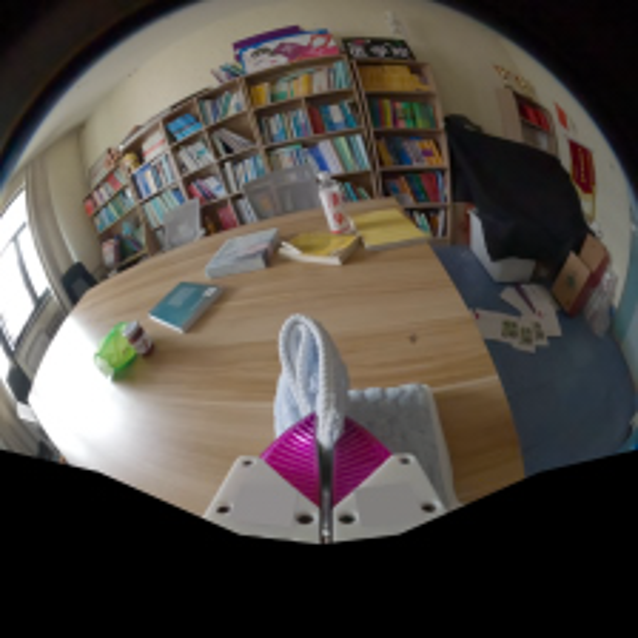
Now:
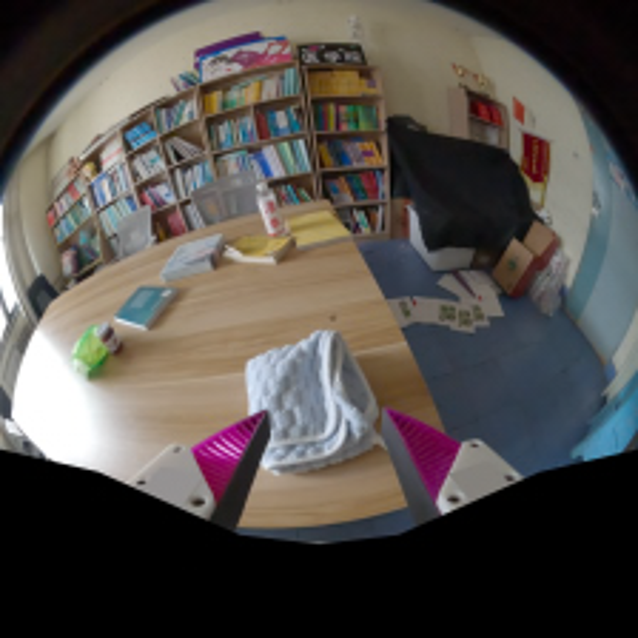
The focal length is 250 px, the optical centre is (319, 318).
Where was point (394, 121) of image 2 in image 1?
[451, 120]
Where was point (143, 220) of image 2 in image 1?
[192, 213]
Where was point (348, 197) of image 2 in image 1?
[409, 198]
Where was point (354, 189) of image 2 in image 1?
[414, 190]
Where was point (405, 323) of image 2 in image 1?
hidden
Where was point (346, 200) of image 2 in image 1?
[406, 201]
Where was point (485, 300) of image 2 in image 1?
[545, 317]
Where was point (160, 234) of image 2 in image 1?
[210, 228]
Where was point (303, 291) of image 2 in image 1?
[375, 302]
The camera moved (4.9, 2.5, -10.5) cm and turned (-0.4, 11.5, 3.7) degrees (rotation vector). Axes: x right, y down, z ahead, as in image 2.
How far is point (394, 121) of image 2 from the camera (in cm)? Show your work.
In image 1: (451, 120)
Lens distortion: too large to triangulate
Depth ≈ 151.7 cm
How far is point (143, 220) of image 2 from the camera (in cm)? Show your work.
In image 1: (192, 213)
Lens distortion: too large to triangulate
Depth ≈ 170.4 cm
